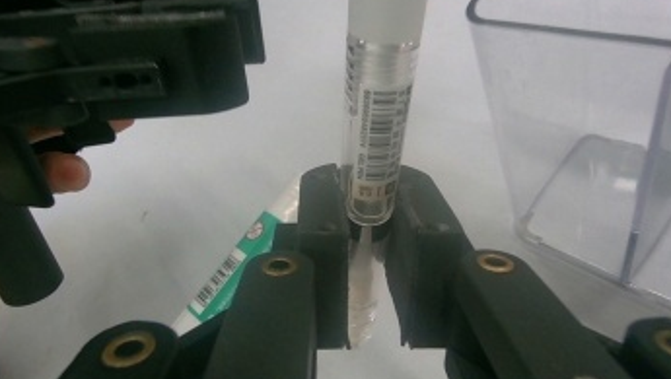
From the lens, pixel x=463, y=82 is about 23.1 cm away.
The difference in camera distance, pixel x=49, y=317 minus pixel x=623, y=152, is 16.0 cm.
Taking depth into account, pixel x=623, y=152 and pixel x=463, y=82 are 14.3 cm apart.
The distance of pixel x=644, y=302 from pixel x=49, y=317 is about 30.6 cm.
Pixel x=189, y=255 is at a depth of 23.9 cm.
